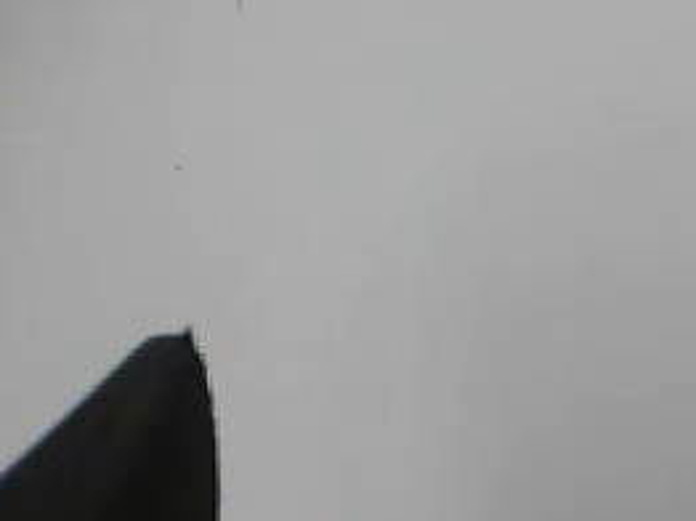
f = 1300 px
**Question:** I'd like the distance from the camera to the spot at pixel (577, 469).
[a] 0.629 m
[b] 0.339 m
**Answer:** b

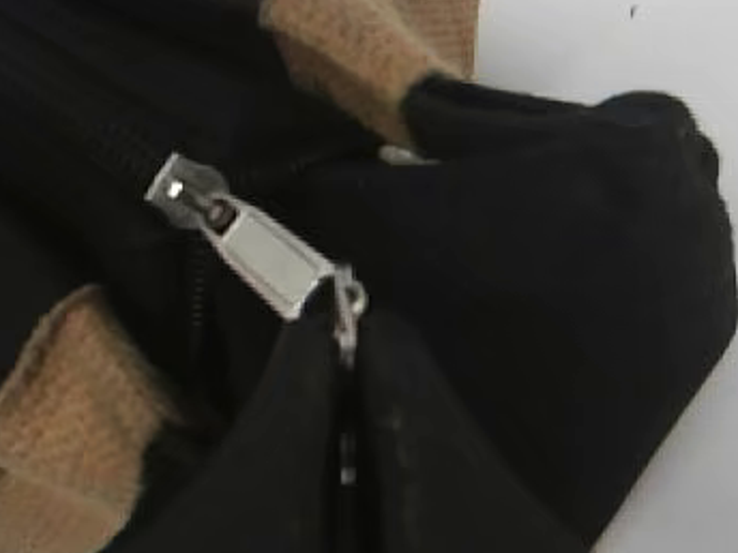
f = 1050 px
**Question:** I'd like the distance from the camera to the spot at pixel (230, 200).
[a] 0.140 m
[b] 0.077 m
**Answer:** a

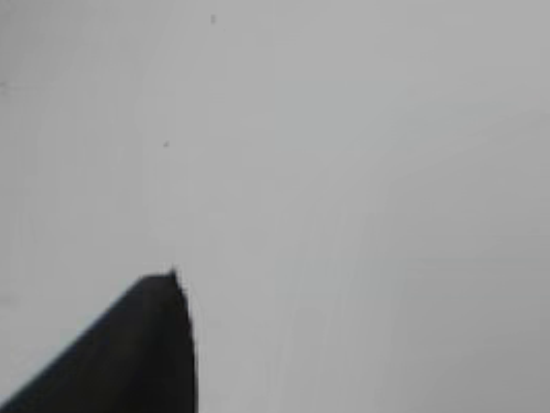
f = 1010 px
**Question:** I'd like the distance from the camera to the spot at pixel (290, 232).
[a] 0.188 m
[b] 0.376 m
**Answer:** b

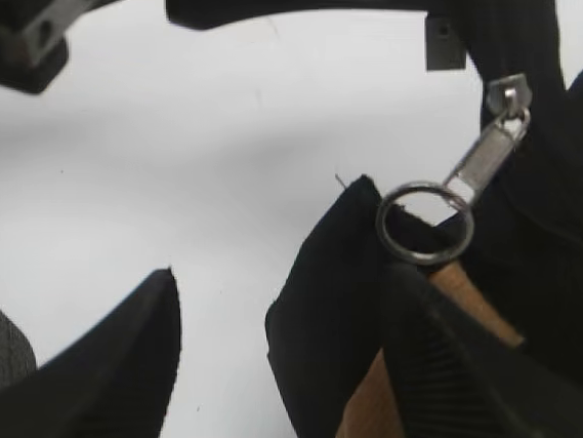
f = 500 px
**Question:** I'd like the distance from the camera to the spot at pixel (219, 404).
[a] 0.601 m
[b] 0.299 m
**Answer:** b

